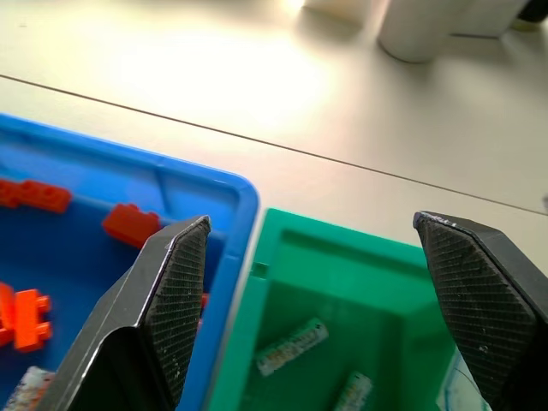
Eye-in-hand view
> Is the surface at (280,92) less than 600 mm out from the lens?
Yes.
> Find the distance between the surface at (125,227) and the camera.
21.8 cm.
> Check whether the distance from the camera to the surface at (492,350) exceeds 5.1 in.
No.
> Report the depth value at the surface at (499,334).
6.3 cm.
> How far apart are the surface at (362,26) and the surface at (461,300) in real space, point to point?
45.4 cm.
